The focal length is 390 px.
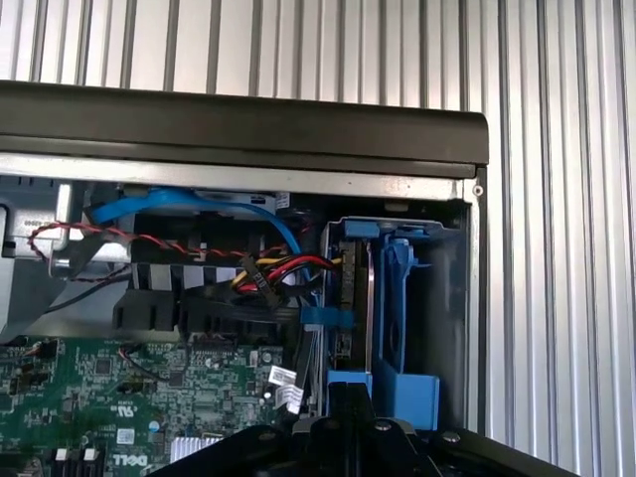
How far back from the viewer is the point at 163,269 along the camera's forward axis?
243 mm

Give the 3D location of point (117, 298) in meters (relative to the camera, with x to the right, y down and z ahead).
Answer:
(-0.167, 0.046, 0.324)

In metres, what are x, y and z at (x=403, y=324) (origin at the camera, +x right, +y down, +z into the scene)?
(0.048, 0.045, 0.216)

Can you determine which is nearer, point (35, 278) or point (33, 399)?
point (35, 278)

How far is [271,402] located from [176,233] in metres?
0.165

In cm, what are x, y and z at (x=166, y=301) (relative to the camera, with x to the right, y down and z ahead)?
(-9.5, 3.7, 24.6)

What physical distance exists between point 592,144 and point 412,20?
217mm

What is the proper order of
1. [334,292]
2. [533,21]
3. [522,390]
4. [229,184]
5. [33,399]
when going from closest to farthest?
[229,184] → [334,292] → [33,399] → [522,390] → [533,21]

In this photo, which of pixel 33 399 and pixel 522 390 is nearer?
pixel 33 399

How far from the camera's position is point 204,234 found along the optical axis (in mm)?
240

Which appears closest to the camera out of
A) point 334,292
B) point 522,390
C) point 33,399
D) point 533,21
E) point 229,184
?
point 229,184

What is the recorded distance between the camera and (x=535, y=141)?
381 mm

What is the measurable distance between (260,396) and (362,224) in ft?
0.636

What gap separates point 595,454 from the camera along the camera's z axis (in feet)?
1.169

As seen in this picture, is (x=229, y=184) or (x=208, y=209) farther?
(x=208, y=209)

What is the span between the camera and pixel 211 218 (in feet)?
0.783

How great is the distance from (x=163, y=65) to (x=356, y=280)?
298mm

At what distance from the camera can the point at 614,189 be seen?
1.247ft

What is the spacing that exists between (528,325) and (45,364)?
42.0cm

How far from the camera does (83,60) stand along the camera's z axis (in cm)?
36.0

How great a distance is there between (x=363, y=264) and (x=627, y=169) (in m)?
0.346

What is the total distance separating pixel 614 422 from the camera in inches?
14.17

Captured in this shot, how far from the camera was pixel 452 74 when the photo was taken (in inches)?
15.05
